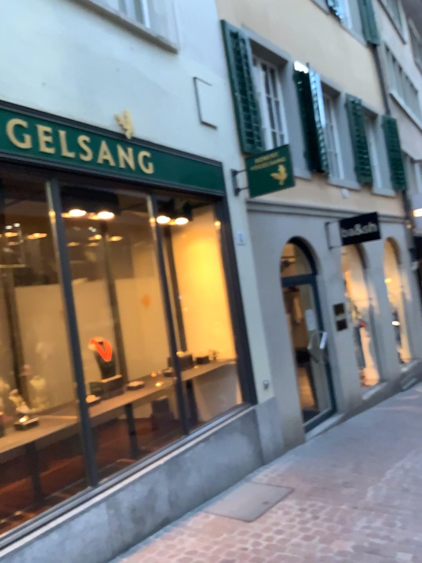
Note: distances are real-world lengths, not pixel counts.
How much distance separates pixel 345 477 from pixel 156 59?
14.4 feet

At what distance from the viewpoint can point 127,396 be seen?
3881 mm

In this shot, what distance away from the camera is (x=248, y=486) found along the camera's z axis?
4520 mm

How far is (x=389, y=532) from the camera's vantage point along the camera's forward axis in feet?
10.9

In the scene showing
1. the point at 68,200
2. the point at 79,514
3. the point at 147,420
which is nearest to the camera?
the point at 79,514

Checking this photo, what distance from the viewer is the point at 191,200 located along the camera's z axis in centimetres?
481

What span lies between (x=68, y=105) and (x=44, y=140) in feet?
1.32

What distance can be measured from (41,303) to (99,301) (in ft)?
2.02

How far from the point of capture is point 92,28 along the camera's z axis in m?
3.81

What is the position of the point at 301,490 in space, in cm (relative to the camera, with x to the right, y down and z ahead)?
(83, 196, 430)

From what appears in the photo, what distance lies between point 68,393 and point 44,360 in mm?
386

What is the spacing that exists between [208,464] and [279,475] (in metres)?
0.95

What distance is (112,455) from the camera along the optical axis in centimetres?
428

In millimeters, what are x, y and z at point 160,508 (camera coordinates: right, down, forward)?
(-383, 1796, 3646)

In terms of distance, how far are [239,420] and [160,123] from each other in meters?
3.01

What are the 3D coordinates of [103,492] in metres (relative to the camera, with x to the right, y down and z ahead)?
(-0.74, 1.50, 3.26)

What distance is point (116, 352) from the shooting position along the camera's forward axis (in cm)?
413

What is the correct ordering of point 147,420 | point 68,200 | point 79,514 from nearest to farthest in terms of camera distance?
point 79,514
point 68,200
point 147,420

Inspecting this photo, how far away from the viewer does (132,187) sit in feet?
13.1

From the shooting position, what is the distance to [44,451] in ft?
14.2

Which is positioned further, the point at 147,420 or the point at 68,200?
the point at 147,420

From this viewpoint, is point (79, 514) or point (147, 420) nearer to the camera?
point (79, 514)

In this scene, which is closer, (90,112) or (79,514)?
(79,514)
